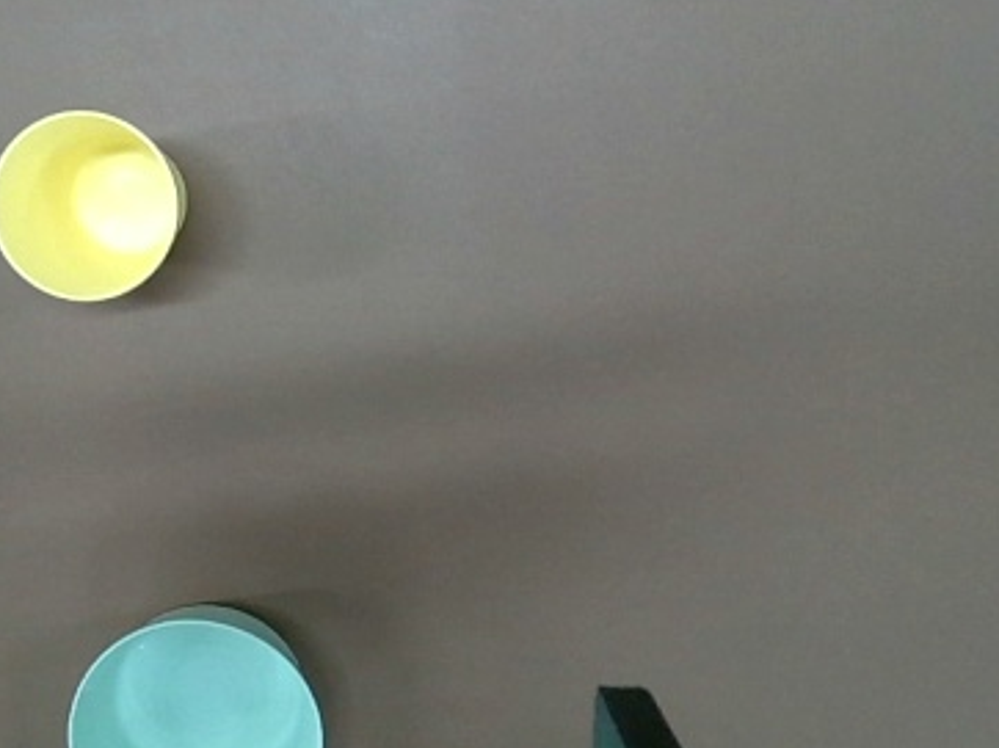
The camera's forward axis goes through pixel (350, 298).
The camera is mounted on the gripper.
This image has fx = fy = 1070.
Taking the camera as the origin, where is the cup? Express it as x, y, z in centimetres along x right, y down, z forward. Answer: (-12.6, -4.4, 50.7)
